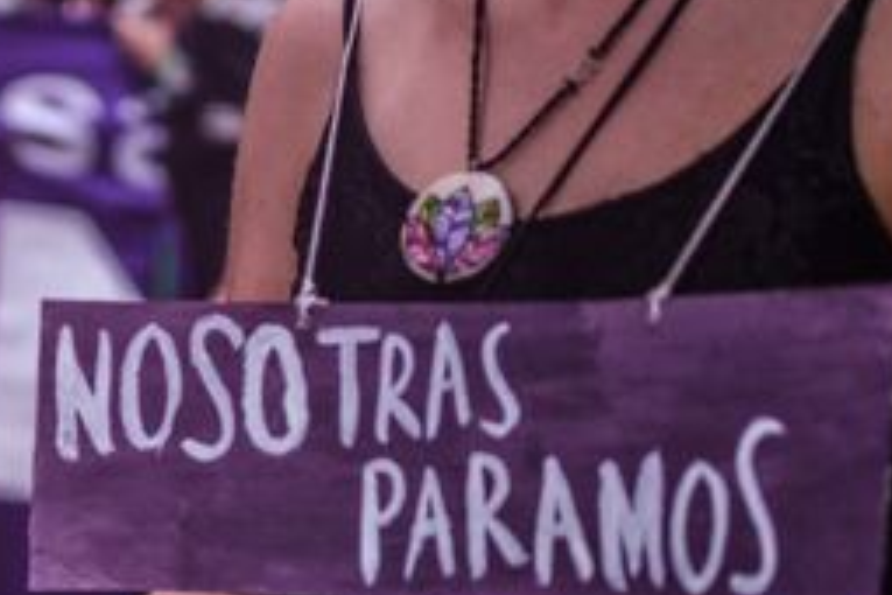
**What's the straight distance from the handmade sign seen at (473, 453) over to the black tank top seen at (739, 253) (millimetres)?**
144 millimetres

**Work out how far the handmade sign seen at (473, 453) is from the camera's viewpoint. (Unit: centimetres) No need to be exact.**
188 centimetres

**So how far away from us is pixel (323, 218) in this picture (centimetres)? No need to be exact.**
203 centimetres

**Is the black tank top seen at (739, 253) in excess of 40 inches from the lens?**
yes

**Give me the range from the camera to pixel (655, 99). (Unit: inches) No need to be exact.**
77 inches

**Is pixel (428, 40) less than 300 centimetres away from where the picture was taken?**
yes

